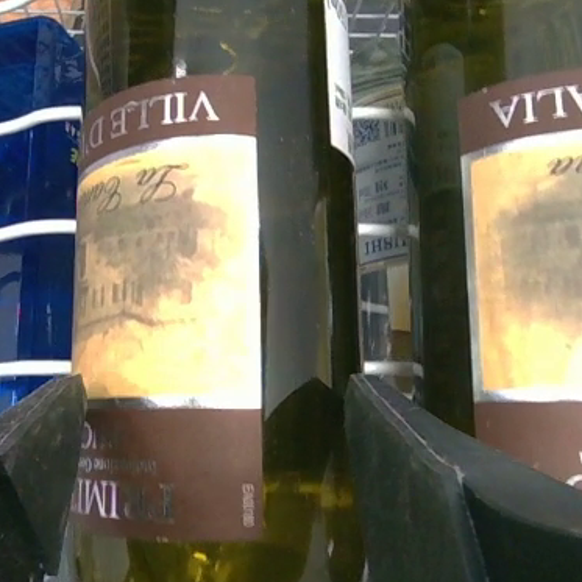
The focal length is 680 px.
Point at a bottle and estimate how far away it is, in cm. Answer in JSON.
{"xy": [219, 550], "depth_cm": 13.1}
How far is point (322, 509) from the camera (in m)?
0.138
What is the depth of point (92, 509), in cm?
14.3
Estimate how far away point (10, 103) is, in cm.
25.8
